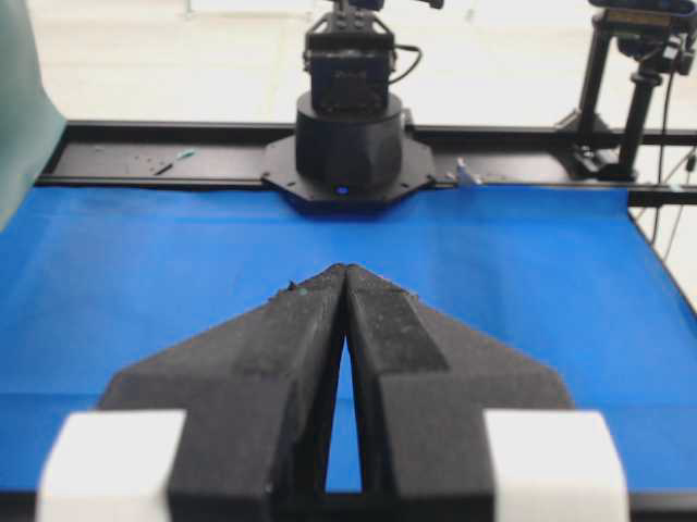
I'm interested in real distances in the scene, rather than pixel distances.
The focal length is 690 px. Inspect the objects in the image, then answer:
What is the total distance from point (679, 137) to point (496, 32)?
2.47m

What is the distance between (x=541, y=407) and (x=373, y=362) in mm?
26

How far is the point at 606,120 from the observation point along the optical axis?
1.02 meters

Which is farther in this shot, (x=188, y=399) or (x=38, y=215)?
(x=38, y=215)

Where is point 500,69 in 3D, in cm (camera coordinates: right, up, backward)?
(65.8, 75.3, -277.9)

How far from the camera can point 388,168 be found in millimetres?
770

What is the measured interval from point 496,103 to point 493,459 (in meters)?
2.51

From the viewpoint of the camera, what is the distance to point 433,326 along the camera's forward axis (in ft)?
0.38

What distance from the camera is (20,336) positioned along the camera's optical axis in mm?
583

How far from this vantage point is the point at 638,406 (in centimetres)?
52.4

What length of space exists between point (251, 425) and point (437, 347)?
0.03m

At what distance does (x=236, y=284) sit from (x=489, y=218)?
0.947ft

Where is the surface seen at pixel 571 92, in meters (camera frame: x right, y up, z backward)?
(0.868, 0.605, -2.557)

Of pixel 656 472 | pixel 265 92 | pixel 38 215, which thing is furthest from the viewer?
pixel 265 92

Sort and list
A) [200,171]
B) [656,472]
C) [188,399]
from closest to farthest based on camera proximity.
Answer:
[188,399] < [656,472] < [200,171]

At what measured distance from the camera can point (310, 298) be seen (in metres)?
0.13

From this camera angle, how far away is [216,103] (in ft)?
8.30

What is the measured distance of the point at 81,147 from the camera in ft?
2.95

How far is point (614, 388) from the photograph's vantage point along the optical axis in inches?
21.27

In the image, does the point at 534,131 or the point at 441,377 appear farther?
the point at 534,131

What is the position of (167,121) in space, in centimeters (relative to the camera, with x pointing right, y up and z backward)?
(-22.9, 18.3, -93.6)

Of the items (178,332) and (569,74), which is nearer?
(178,332)

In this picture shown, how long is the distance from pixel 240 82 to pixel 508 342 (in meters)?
2.32
